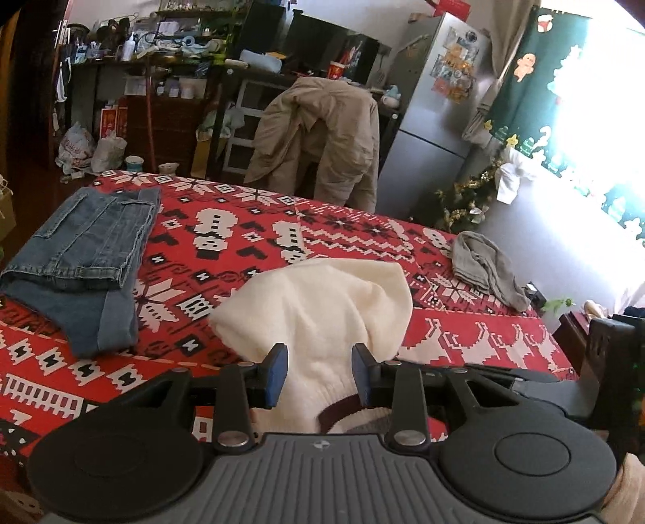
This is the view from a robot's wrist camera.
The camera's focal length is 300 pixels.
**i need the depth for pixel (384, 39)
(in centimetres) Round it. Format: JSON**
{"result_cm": 154}

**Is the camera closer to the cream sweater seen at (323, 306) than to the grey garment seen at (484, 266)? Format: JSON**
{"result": true}

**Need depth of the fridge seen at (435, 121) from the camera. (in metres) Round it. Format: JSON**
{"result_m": 1.46}

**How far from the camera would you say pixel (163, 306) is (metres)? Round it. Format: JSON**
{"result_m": 0.30}

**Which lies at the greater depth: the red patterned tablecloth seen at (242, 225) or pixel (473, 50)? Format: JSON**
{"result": "pixel (473, 50)"}

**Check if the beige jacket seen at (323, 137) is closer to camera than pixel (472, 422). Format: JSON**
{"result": false}

